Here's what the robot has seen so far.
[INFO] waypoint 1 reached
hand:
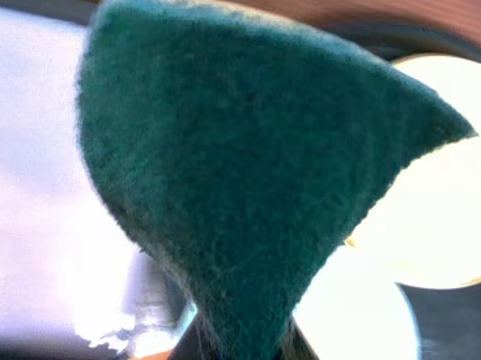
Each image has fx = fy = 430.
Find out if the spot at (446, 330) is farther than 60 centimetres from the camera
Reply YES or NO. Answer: NO.
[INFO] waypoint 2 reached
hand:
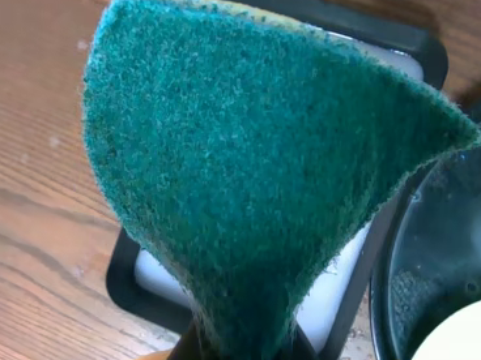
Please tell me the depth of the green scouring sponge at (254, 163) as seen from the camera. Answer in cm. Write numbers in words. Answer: Seven centimetres.
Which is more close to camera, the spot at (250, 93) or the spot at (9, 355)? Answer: The spot at (250, 93).
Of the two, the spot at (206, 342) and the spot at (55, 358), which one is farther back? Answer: The spot at (55, 358).
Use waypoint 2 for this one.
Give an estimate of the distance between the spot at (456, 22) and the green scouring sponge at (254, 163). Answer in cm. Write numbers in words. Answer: Thirty-three centimetres.
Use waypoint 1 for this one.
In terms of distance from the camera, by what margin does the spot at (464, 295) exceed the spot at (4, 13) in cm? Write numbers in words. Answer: Five centimetres.
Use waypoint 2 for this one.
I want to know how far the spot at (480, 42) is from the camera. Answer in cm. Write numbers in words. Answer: Thirty-two centimetres.
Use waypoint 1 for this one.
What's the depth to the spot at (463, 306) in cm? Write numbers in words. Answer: Thirty-seven centimetres.
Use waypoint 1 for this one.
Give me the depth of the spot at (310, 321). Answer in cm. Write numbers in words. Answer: Thirty-five centimetres.
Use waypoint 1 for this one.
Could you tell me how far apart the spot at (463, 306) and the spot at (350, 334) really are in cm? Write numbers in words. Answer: Eleven centimetres.
